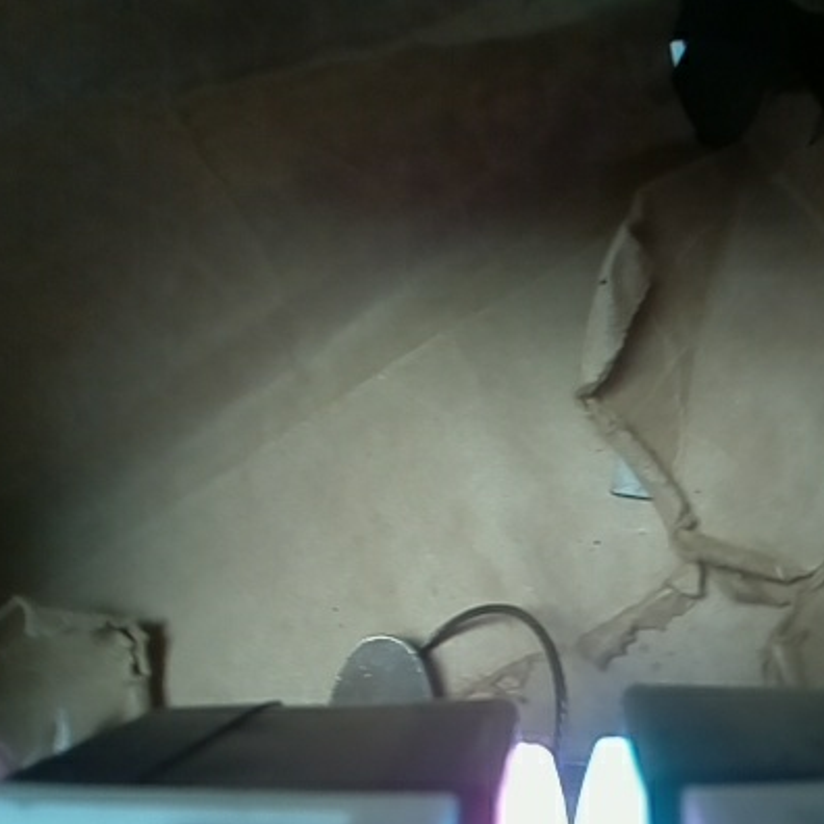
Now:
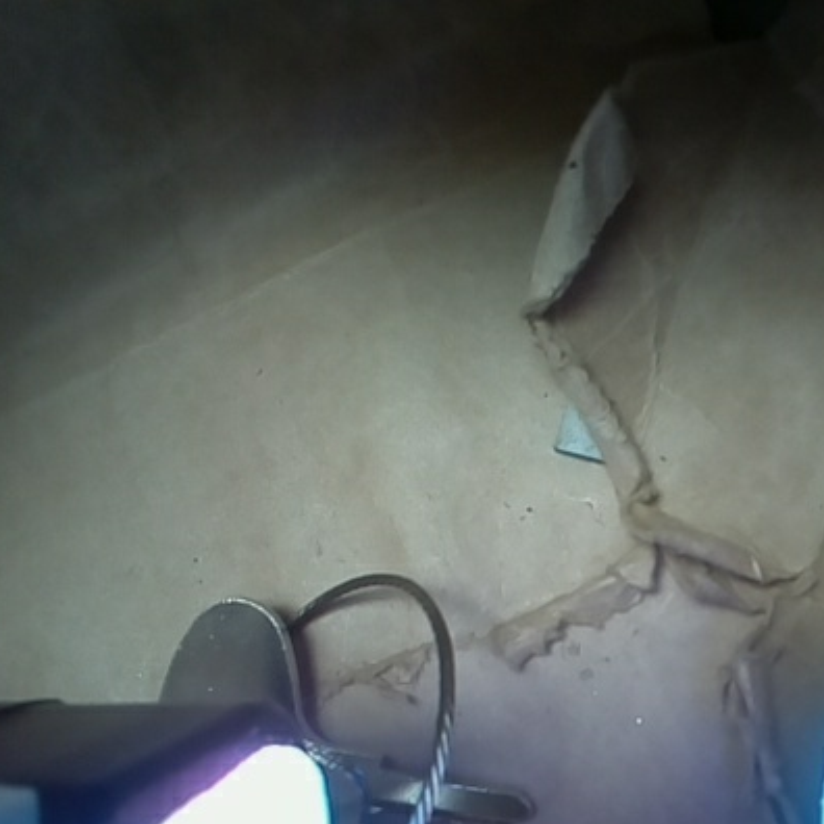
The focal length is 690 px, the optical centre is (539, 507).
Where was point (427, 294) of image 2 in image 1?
[495, 379]
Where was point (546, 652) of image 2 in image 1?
[622, 652]
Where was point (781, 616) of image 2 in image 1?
[803, 606]
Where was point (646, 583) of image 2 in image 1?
[695, 591]
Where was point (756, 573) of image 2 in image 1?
[779, 574]
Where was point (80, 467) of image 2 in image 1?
[234, 545]
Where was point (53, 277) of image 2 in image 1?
[194, 397]
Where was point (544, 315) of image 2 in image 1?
[593, 394]
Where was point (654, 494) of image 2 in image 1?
[693, 520]
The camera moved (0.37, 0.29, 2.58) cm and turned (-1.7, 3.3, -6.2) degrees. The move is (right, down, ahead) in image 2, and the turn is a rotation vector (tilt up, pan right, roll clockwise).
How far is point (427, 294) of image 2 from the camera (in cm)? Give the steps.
In image 1: (495, 379)
Lens distortion: small
With the camera's turn undone = (495, 379) rotated by (1.7, -3.3, 6.2) degrees = (470, 351)
Disparity in y = 351 - 294 = 57 px
Pixels from centre = 351 - 507 = -156 px
Depth = (focal length · move down - pixels from centre · move ahead) / disparity = (690 · 0.29 - (-156) · 2.58) / 57 = (200.1 - (-402.48)) / 57 = 602.58 / 57 = 10.6 cm
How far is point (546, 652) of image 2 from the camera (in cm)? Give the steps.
In image 1: (622, 652)
Lens distortion: small
With the camera's turn undone = (622, 652) rotated by (1.7, -3.3, 6.2) degrees = (567, 636)
Disparity in x = 567 - 546 = 21 px
Pixels from centre = 567 - 539 = 28 px
Depth = (focal length · move right - pixels from centre · move ahead) / disparity = (690 · 0.37 - 28 · 2.58) / 21 = (255.3 - 72.24) / 21 = 183.06 / 21 = 8.7 cm
